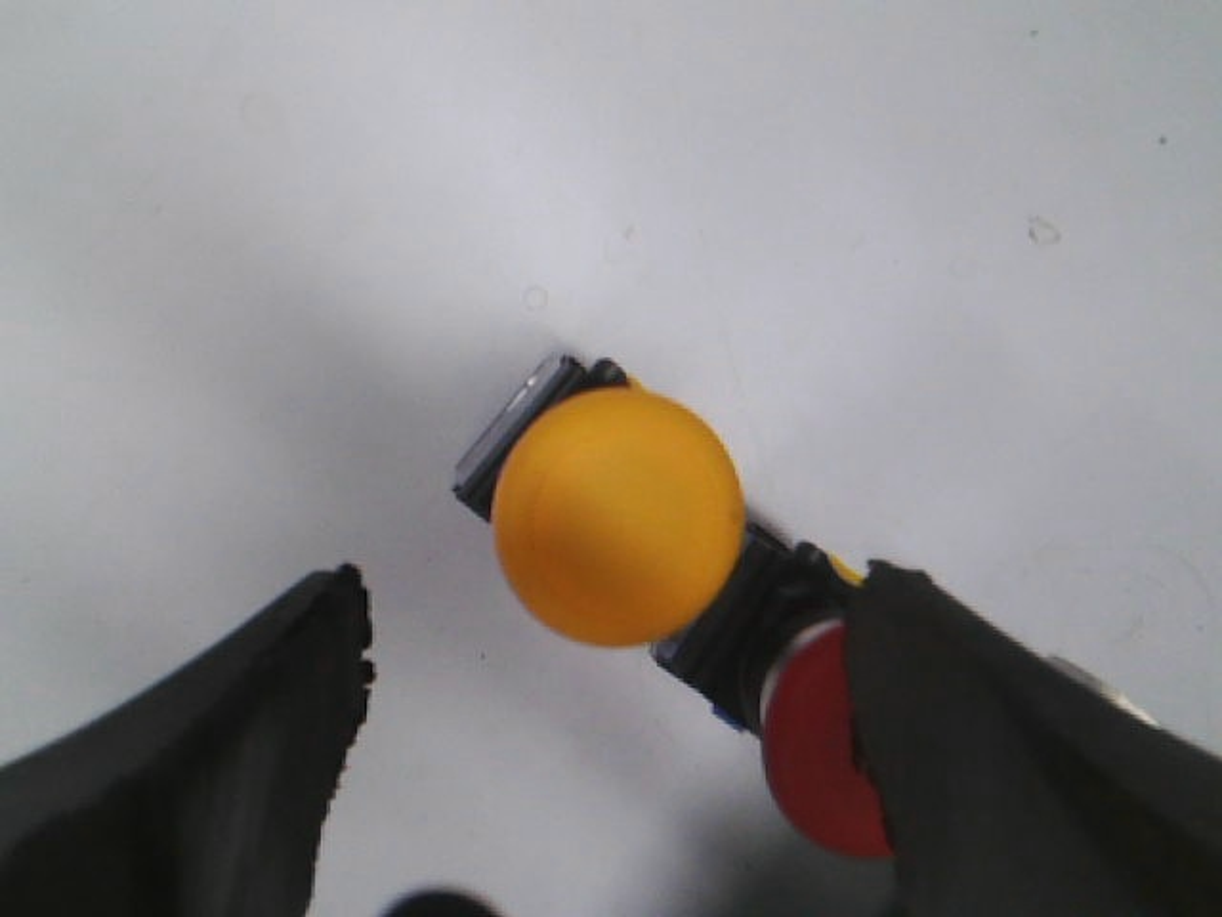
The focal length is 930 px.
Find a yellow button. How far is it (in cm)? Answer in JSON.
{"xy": [617, 505], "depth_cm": 14.0}
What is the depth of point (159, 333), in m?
0.195
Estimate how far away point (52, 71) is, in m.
0.188
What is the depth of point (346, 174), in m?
0.200
